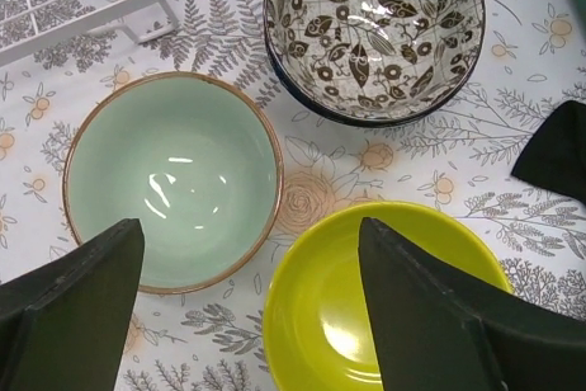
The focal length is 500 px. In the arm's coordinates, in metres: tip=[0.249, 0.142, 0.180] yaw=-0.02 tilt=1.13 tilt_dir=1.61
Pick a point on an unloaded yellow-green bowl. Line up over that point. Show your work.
Unloaded yellow-green bowl: pixel (320, 348)
Where the gripper would land: (281, 258)
Offset right in the image ~ 0.018 m
Offset up in the image ~ -0.047 m
Image right, in the arm's axes = (cos(yaw), sin(yaw)) = (cos(-0.02), sin(-0.02)) = (1.000, -0.020)
Image up, in the arm's axes = (-sin(yaw), cos(yaw)) = (0.020, 1.000)
Move = offset right * image right + offset up * image up = 0.018 * (1.000, -0.020) + (-0.047) * (0.020, 1.000) = (0.017, -0.047) m
New position = tip + move = (0.249, 0.142) + (0.017, -0.047) = (0.266, 0.095) m
Distance to move = sqrt(0.017**2 + (-0.047)**2) = 0.050 m
Lined up before the move (within 0.02 m)? 0.050 >= 0.02, so no
